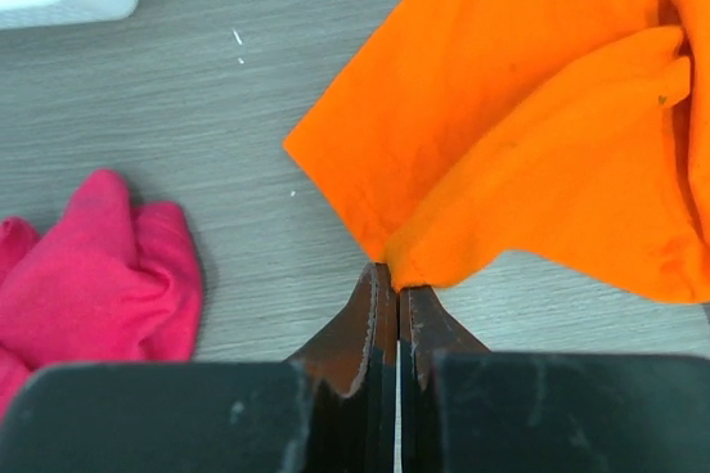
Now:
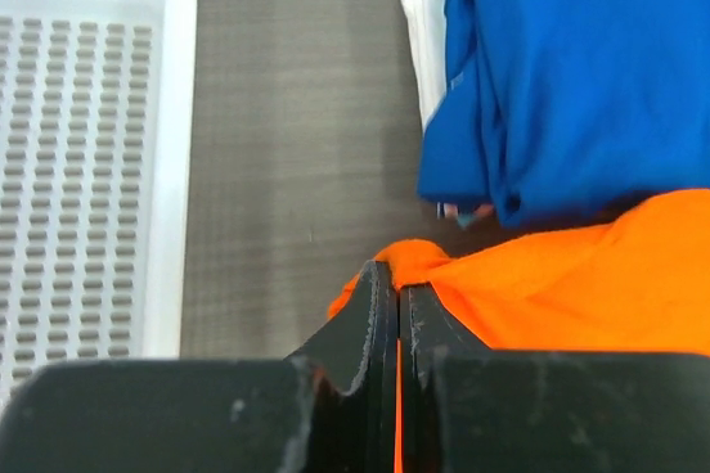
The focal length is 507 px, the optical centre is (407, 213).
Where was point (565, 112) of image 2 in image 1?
out of view
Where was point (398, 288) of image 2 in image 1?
on the gripper
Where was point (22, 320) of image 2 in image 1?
out of view
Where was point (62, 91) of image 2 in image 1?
out of view
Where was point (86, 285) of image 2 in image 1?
out of view
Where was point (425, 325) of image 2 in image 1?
on the gripper
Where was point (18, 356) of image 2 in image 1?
out of view
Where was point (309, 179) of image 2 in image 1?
out of view
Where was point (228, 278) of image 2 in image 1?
out of view
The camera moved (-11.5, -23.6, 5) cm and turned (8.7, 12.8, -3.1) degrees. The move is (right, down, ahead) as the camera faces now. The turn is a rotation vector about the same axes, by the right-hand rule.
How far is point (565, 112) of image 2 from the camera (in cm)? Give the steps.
Match in image 1: out of view, so can't triangulate
Estimated depth ≈ 24.7 cm
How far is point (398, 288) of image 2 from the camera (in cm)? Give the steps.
Match in image 1: it moves with the camera, so can't triangulate
Estimated depth ≈ 12.0 cm
